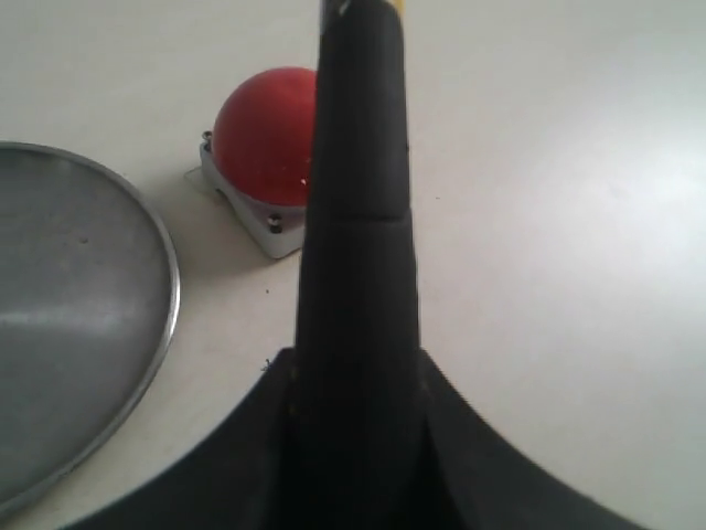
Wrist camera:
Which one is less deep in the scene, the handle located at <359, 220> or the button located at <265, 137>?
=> handle
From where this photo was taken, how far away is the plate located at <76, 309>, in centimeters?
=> 27.5
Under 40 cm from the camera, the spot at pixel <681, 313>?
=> Yes
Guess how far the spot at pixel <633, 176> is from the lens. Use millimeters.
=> 392
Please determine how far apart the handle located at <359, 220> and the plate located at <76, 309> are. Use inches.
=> 9.4
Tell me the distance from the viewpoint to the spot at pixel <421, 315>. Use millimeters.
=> 304
